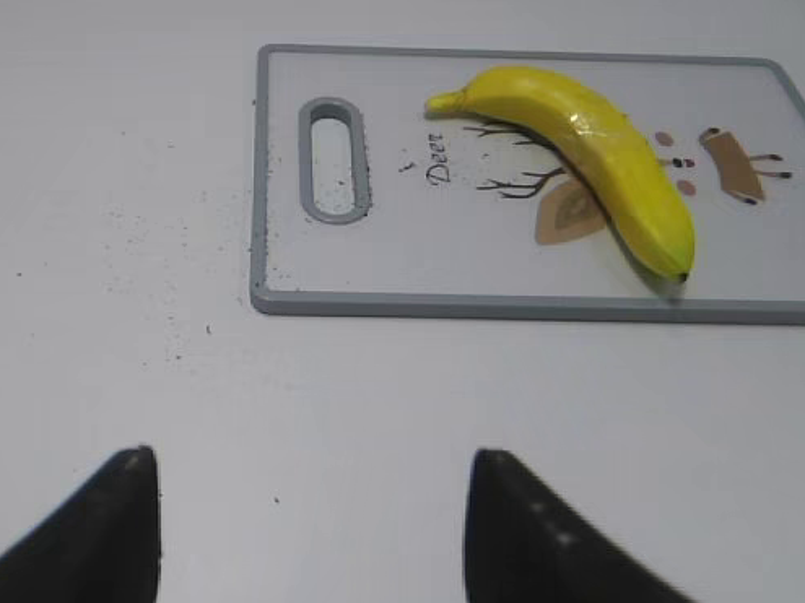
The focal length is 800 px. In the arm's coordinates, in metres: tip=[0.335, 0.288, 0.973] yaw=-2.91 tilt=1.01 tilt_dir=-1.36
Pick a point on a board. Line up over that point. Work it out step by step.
Board: at (490, 280)
Spot straight below the gripper: below the image
Error right in the image ≈ 0.105 m
Error up in the image ≈ 0.218 m
Image right, in the arm's axes = (cos(yaw), sin(yaw)) = (cos(-2.91), sin(-2.91)) = (-0.973, -0.230)
Image up, in the arm's axes = (-sin(yaw), cos(yaw)) = (0.230, -0.973)
Move = error right · image right + error up · image up = 0.105 · (-0.973, -0.230) + 0.218 · (0.230, -0.973) = (-0.052, -0.236) m
Goal = tip + move = (0.335, 0.288) + (-0.052, -0.236) = (0.283, 0.052) m
Distance to move = √((-0.052)² + (-0.236)²) = 0.242 m
Already lined up (within 0.02 m)? 0.242 ≥ 0.02, so no
